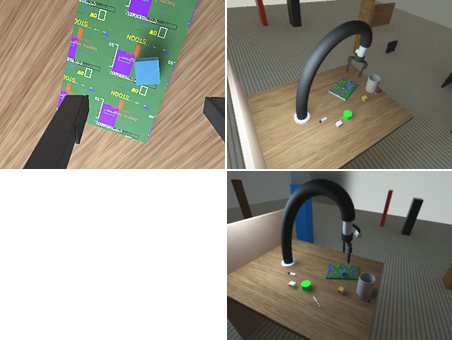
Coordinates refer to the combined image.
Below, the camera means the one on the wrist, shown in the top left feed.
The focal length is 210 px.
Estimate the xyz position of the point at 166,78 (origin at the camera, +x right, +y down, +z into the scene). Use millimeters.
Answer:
(69, -7, 264)

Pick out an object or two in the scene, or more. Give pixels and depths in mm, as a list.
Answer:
- book (119, 38): 263 mm
- block (147, 71): 238 mm

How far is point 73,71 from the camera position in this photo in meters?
0.29

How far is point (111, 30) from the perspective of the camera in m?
0.26

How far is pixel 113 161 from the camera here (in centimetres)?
33.1

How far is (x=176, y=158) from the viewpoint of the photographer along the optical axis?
0.31 meters

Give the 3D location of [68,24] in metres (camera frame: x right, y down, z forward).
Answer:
(-0.060, -0.083, 0.286)

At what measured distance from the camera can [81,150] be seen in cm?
33.8

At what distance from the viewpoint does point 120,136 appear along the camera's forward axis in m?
0.32

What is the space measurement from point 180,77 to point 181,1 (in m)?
0.10

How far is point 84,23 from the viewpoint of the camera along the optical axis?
267 mm

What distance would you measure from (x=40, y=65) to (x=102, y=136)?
14.3 cm

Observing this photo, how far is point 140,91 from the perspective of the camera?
27.6cm
